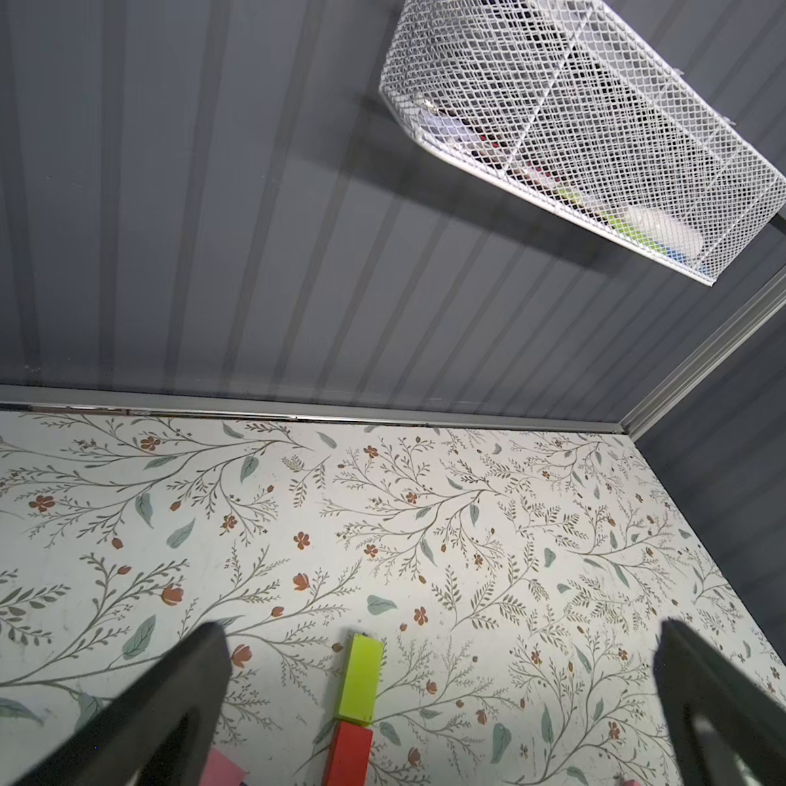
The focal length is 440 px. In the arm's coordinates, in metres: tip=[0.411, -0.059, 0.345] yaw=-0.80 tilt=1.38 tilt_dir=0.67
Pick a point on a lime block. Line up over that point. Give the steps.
Lime block: pixel (361, 677)
Going straight down, the gripper lands: below the picture
Error right in the picture ≈ 0.084 m
Error up in the picture ≈ 0.105 m
Picture right, in the arm's axes = (cos(yaw), sin(yaw)) = (cos(-0.80), sin(-0.80)) = (0.697, -0.717)
Picture up, in the arm's axes = (-sin(yaw), cos(yaw)) = (0.717, 0.697)
Move = error right × picture right + error up × picture up = 0.084 × (0.697, -0.717) + 0.105 × (0.717, 0.697) = (0.134, 0.013) m
New position = tip + move = (0.411, -0.059) + (0.134, 0.013) = (0.545, -0.046) m
Length of the move = √(0.134² + 0.013²) = 0.135 m
Lined up already (within 0.02 m)? 0.135 ≥ 0.02, so no
